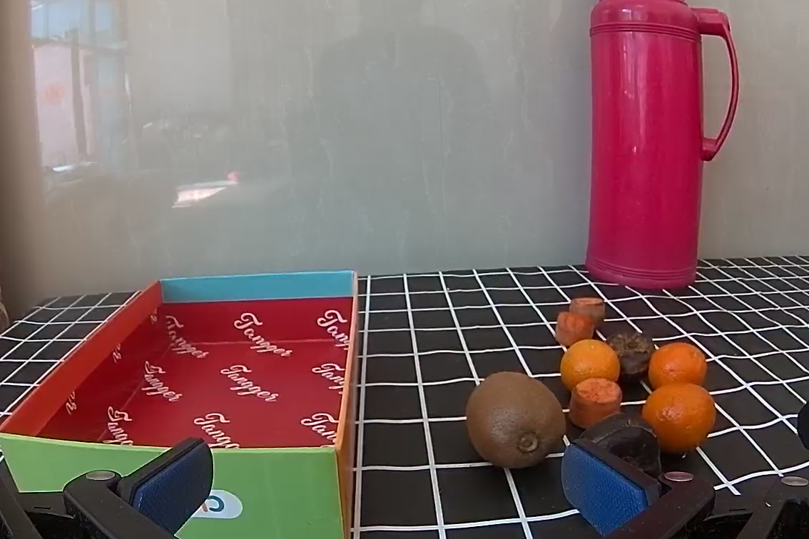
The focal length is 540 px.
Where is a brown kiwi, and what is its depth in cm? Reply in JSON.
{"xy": [514, 419], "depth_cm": 24.9}
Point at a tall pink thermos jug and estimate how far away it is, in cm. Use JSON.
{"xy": [648, 145], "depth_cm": 47.5}
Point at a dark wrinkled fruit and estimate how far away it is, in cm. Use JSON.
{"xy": [633, 348], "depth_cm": 33.9}
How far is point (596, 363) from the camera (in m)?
0.312
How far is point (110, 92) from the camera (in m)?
0.543
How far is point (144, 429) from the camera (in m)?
0.301
